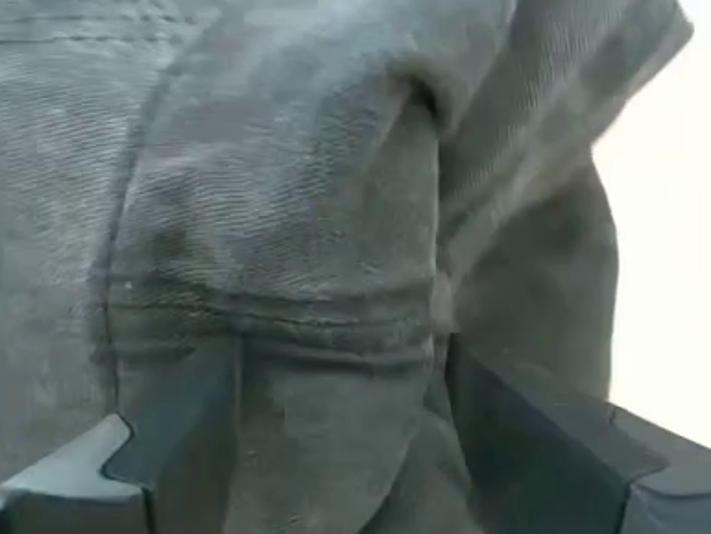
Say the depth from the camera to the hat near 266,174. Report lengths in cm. 9.4 centimeters.
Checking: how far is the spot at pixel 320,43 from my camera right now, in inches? 3.8 inches.
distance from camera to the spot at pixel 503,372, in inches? 3.5 inches.
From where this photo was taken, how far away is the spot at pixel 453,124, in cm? 10.5 centimeters.
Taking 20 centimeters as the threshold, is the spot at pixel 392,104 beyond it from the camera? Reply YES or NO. NO.
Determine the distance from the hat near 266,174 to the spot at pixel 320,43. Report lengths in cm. 2.3 centimeters.
